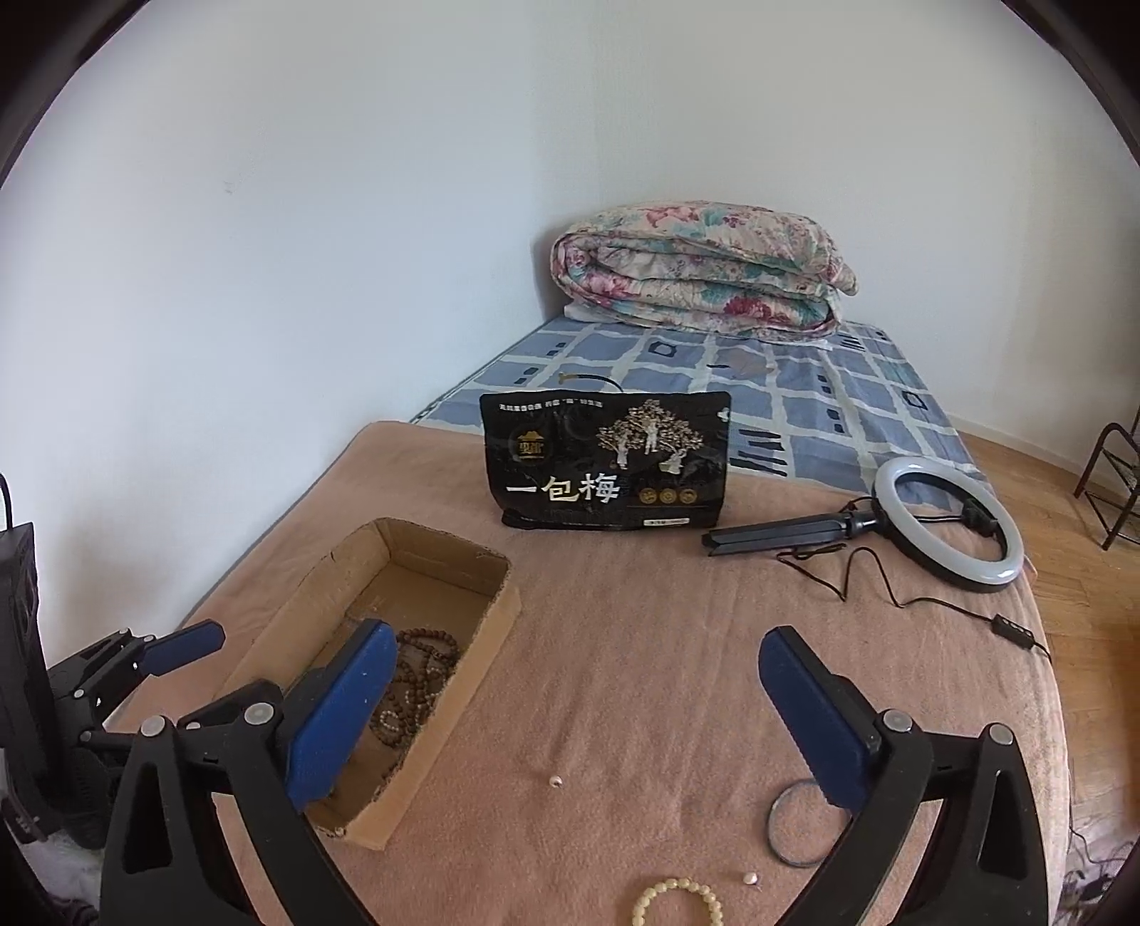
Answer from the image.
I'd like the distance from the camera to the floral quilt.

About 86.4 cm.

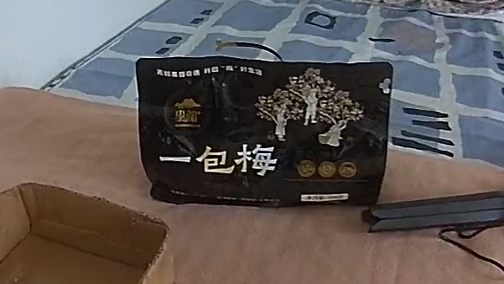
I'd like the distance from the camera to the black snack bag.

About 49.8 cm.

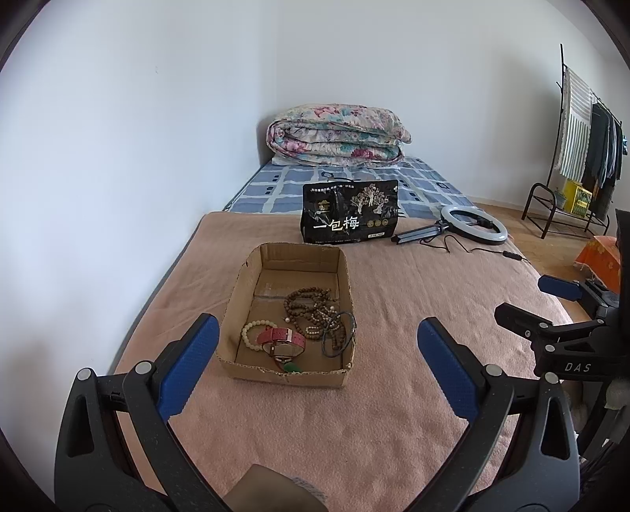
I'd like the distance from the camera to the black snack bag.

About 55.0 cm.

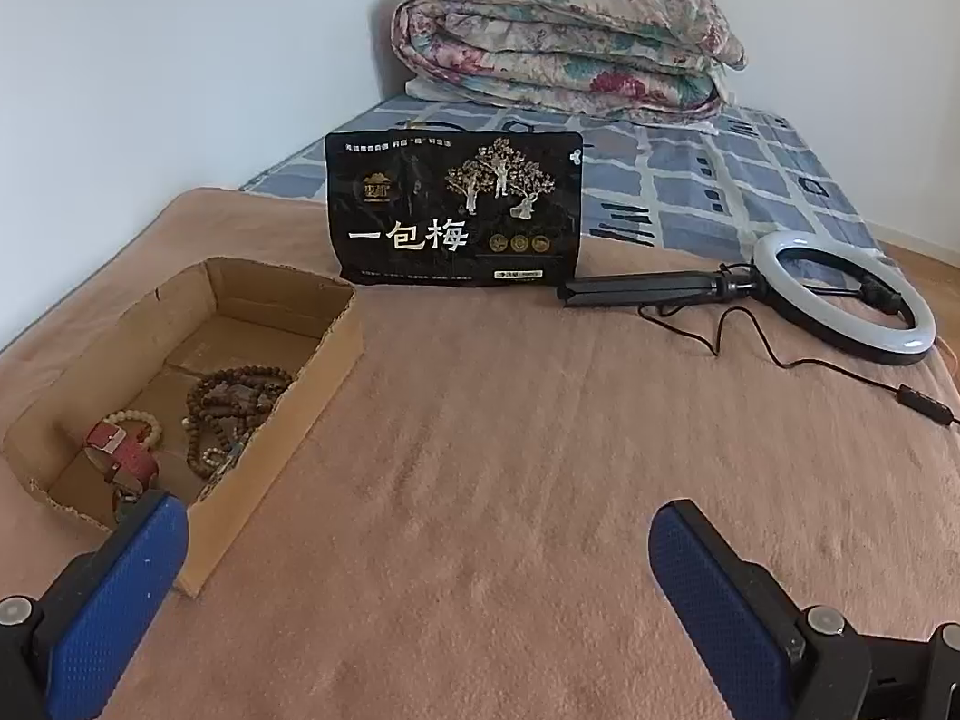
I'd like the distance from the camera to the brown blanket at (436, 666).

About 25.4 cm.

